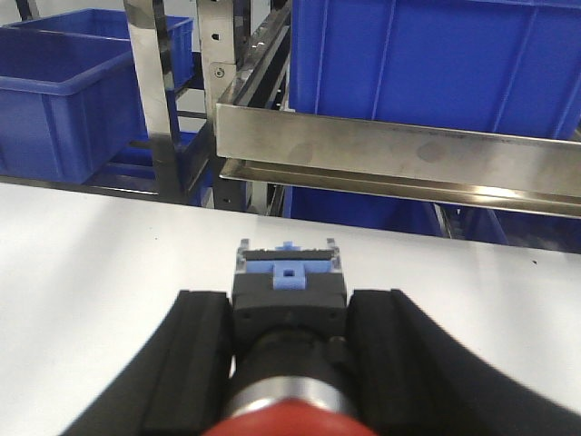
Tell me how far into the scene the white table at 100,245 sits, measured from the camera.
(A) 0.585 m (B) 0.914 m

A

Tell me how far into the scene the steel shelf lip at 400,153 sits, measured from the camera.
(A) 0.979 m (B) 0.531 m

B

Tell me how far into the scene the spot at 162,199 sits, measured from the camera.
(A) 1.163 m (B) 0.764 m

B

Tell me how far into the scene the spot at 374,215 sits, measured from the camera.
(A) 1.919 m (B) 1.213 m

B

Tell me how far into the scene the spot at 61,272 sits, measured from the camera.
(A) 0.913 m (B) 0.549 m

B

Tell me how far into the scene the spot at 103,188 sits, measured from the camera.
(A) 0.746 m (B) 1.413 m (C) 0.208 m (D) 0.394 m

A

